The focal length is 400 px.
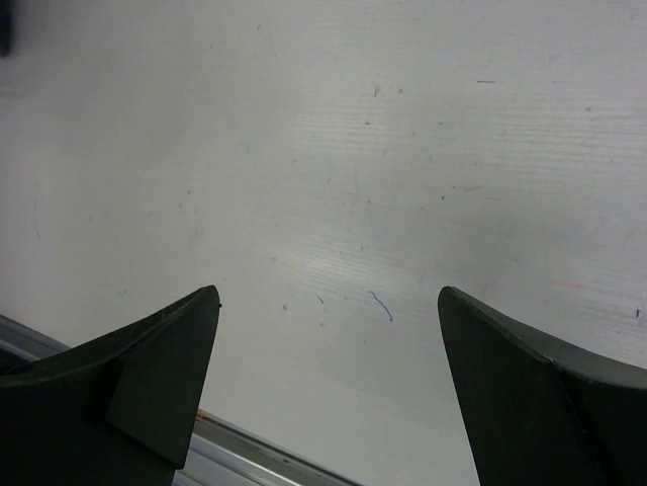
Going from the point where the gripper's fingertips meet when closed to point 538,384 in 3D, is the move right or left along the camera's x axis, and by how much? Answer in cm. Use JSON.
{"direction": "right", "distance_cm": 4.2}

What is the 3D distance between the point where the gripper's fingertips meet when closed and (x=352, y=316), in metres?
0.120

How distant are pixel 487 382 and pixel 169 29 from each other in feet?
1.095

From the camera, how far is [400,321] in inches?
9.87

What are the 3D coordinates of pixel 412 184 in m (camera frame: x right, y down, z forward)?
(0.048, -0.038, 0.236)

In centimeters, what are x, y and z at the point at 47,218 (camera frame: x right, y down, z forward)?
(-30.0, -3.3, 41.4)

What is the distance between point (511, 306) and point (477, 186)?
0.069 m

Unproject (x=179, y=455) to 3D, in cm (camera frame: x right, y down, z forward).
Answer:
(-4.3, 5.8, 11.1)

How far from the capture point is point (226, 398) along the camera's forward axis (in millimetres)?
328

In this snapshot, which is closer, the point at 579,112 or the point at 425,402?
the point at 579,112

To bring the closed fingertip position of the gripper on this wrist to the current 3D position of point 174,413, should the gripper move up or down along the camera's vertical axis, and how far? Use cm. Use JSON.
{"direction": "down", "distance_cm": 2.7}

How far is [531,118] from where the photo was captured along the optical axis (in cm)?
20.4

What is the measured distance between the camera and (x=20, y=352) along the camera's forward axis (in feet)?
1.489

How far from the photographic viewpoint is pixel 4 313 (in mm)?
482

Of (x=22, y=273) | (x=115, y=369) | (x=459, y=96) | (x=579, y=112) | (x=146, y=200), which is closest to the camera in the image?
(x=115, y=369)

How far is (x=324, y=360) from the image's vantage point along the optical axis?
0.280m

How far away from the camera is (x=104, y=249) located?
1.236 feet

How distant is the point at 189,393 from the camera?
11.8 centimetres

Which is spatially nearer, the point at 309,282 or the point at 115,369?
the point at 115,369

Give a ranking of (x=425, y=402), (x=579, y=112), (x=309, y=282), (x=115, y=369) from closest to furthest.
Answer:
(x=115, y=369) → (x=579, y=112) → (x=425, y=402) → (x=309, y=282)

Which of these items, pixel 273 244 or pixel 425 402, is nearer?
pixel 425 402

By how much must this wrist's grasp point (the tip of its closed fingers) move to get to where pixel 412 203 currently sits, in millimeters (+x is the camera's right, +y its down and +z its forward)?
(50, -46, 88)

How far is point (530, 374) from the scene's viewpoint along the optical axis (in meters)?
0.081

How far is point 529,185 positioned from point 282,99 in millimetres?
165

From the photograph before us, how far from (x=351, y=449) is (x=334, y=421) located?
0.073ft

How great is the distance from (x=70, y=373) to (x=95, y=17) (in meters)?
0.387

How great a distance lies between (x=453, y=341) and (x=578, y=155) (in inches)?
5.11
